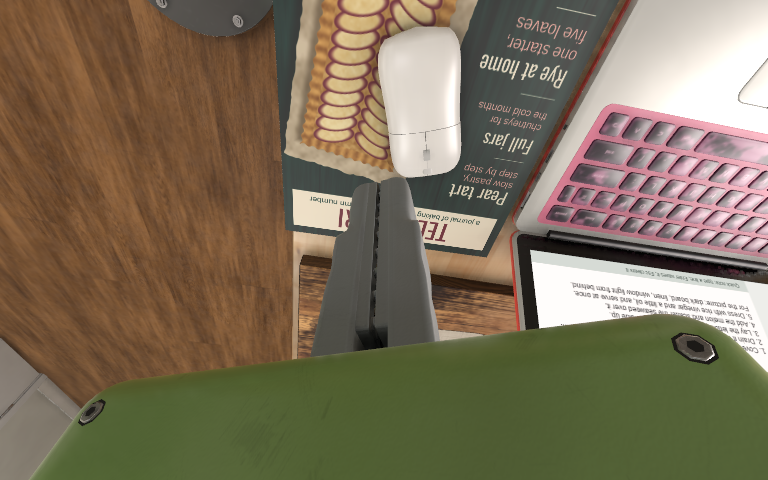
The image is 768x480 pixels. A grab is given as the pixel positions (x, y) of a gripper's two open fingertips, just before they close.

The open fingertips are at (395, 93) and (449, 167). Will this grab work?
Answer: No

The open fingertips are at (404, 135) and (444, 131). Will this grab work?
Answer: No

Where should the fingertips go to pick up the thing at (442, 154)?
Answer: [[373, 117], [472, 101]]

